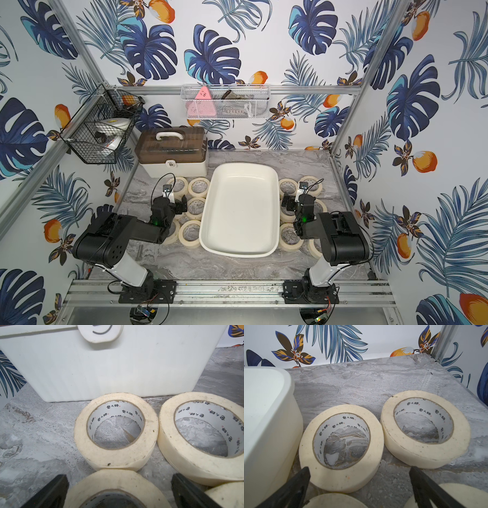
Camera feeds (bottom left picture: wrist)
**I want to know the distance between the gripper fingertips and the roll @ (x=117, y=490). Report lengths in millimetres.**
19 millimetres

